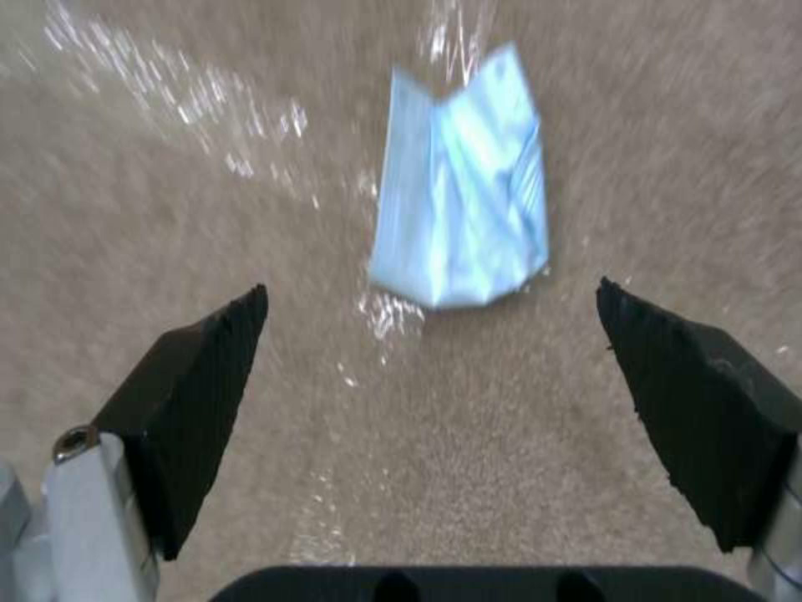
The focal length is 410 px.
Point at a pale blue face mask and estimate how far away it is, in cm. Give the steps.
Location: (460, 231)
Opposite edges: (382, 182), (542, 171)
Size in the image = √((542 − 382)² + (182 − 171)²) = 160 px
Physical size ≈ 8.5 cm
Distance from the camera = focal length × physical size ÷ size in the image = 410 × 8.5 ÷ 160 = 21.8 cm
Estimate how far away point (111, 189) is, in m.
0.220
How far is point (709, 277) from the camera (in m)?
0.217
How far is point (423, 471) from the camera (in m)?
0.208
